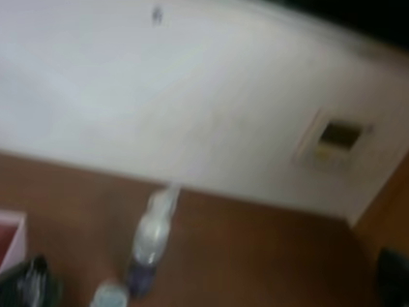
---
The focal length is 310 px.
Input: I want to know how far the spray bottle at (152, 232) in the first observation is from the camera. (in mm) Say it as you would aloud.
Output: Four hundred millimetres
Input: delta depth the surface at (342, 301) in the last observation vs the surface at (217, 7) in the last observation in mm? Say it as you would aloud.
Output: Ninety-two millimetres
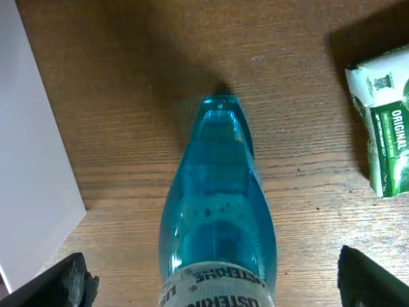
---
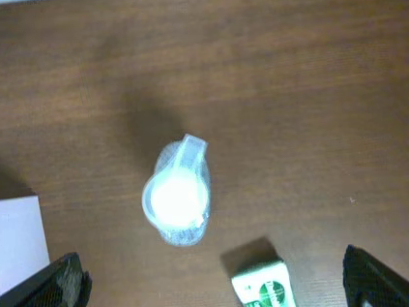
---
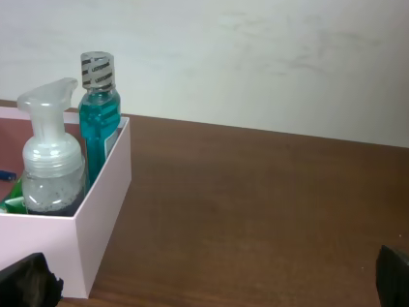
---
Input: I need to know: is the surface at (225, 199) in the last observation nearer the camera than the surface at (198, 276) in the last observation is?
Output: No
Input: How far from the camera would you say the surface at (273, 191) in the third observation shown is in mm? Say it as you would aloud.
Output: Three hundred forty-eight millimetres
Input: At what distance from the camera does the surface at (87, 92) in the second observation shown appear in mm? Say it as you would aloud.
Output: Two hundred nineteen millimetres
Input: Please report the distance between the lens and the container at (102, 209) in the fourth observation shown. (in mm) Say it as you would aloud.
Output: Two hundred ninety-one millimetres
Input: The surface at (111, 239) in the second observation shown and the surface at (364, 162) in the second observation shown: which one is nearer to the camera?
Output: The surface at (364, 162) in the second observation shown
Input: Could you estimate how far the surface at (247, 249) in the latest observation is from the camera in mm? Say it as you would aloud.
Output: Three hundred forty-one millimetres
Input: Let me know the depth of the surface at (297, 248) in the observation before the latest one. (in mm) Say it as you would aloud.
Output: Three hundred forty-three millimetres
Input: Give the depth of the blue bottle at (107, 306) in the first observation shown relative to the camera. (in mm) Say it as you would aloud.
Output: Two hundred sixty-three millimetres
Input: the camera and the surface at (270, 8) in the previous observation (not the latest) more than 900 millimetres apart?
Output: No
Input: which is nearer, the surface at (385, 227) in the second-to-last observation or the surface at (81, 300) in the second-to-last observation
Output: The surface at (81, 300) in the second-to-last observation
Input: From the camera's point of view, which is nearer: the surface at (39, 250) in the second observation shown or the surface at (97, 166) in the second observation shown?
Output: The surface at (39, 250) in the second observation shown
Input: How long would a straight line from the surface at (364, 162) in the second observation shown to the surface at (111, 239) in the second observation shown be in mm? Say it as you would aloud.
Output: Two hundred three millimetres
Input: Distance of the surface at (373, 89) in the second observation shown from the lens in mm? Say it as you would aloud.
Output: One hundred seventy-seven millimetres
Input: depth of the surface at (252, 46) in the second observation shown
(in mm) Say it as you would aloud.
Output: Two hundred one millimetres
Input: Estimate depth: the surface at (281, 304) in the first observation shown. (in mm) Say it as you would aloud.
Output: Five hundred thirty-two millimetres
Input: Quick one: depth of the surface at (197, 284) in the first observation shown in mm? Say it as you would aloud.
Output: Five hundred nine millimetres
